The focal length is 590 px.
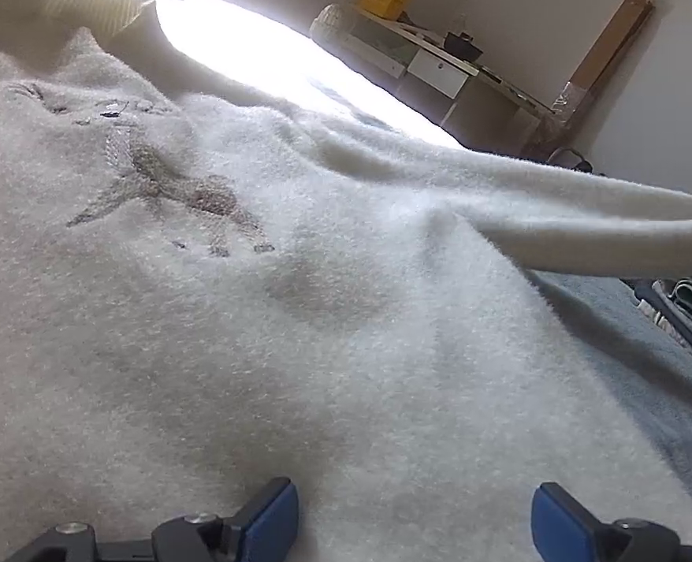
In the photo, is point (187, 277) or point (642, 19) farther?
point (642, 19)

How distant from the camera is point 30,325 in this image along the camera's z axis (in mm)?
145

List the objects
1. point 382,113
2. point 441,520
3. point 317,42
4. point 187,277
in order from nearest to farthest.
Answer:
1. point 441,520
2. point 187,277
3. point 382,113
4. point 317,42

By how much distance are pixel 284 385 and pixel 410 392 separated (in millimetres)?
48

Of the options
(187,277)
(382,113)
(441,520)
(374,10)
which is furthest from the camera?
(374,10)

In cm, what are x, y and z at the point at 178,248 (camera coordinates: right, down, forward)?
(-6.3, -1.3, 21.8)

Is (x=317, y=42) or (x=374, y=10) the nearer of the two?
(x=317, y=42)

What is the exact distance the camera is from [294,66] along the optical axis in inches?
35.53

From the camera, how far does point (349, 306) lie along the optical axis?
239 millimetres

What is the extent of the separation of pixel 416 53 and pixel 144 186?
1978mm

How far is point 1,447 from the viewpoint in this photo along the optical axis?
0.110 meters

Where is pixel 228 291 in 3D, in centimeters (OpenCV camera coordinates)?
(-4.2, 0.3, 20.8)

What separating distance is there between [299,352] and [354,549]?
7.5 centimetres

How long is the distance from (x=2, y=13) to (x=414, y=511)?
391 millimetres

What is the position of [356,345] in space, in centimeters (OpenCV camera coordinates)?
(0.4, 2.4, 21.6)

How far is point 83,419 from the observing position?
0.427 ft

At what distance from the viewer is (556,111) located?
200.1 cm

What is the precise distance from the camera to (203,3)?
119.6 cm

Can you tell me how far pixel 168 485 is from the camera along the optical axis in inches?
5.01

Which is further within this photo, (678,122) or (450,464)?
(678,122)

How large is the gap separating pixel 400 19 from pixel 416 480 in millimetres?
2425

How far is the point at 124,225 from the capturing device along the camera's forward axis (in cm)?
21.1

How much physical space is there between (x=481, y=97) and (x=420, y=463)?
1.915 m
